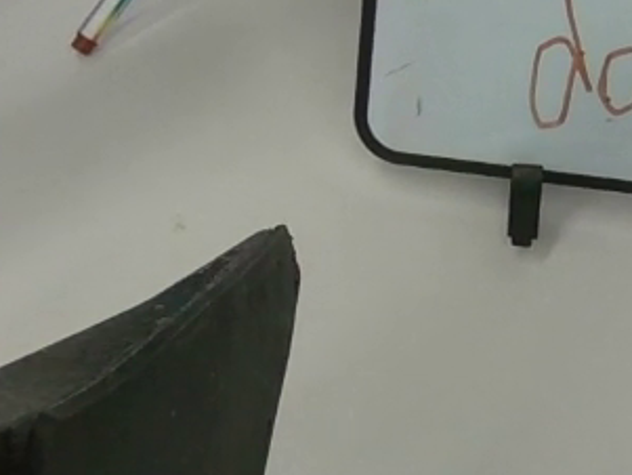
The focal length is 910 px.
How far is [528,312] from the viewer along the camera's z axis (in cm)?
36.7

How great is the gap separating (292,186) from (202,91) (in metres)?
0.07

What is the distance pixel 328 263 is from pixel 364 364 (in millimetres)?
47

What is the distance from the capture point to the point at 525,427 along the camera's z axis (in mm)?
342

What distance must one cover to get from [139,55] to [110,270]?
0.377ft

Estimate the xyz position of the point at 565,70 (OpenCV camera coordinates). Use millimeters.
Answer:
(101, -68, 355)

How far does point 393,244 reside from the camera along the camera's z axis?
387 millimetres

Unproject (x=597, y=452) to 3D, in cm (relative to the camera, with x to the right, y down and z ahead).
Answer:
(10.5, 8.1, 33.5)

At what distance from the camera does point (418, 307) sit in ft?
1.22

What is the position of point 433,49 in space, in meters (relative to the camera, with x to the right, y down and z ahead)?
(0.048, -0.076, 0.364)

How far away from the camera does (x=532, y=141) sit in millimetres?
370

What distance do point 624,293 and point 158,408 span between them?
305mm

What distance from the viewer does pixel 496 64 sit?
1.184 feet

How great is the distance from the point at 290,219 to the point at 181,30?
12.3cm

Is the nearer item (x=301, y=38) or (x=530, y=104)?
(x=530, y=104)

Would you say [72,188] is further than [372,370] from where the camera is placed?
Yes

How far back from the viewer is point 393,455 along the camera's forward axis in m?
0.34

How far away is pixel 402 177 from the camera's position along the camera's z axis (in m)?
0.41

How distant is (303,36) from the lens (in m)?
0.45

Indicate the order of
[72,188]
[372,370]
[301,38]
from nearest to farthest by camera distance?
[372,370], [72,188], [301,38]

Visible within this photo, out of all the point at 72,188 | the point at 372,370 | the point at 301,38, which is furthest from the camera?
the point at 301,38

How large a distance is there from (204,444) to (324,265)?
0.890ft
